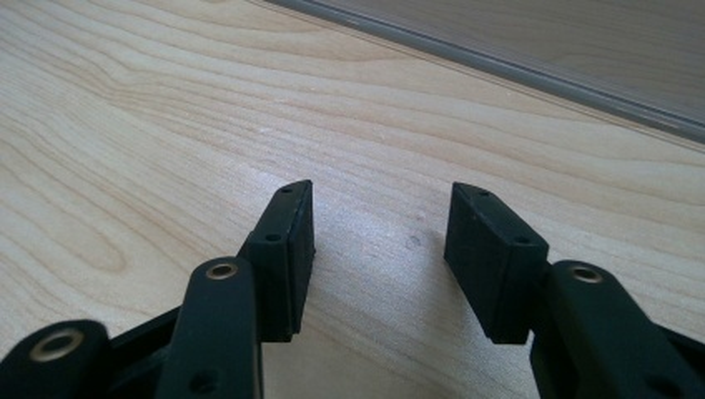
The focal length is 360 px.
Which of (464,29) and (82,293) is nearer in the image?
(82,293)

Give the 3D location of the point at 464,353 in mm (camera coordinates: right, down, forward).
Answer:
(31, 43, 100)

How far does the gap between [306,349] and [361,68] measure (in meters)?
0.112

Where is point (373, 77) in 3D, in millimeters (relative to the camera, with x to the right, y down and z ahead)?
(9, -51, 151)

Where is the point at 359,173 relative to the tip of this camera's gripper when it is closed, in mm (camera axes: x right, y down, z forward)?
(-6, -16, 15)

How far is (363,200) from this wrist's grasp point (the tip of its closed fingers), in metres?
0.013

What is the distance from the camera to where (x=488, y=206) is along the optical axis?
0.082 m

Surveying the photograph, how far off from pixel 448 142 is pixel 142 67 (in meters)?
0.131

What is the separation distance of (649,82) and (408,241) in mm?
130

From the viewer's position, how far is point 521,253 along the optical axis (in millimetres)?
67

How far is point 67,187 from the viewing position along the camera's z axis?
0.123m

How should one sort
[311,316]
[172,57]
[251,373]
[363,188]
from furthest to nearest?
[172,57] > [363,188] > [311,316] > [251,373]

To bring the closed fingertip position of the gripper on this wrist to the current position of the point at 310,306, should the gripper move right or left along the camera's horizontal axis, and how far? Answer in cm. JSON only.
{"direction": "left", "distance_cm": 2.1}

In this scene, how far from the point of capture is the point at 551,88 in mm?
148

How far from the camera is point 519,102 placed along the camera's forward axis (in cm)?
14.5

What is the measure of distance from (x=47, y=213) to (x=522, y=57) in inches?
7.55

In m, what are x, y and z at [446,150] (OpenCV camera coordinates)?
(0.035, -0.018, 0.133)

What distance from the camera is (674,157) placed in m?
0.133

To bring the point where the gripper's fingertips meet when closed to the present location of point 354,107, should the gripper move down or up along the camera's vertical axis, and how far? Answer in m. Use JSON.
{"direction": "up", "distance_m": 0.043}

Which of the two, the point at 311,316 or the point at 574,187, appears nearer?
the point at 311,316

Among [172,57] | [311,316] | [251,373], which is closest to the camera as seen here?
[251,373]

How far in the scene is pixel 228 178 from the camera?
0.126 metres

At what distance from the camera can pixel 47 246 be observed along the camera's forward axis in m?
0.112

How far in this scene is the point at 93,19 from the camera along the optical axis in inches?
6.60

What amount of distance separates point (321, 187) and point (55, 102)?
4.48 inches

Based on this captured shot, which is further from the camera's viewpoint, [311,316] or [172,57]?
[172,57]

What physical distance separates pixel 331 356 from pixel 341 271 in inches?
0.95
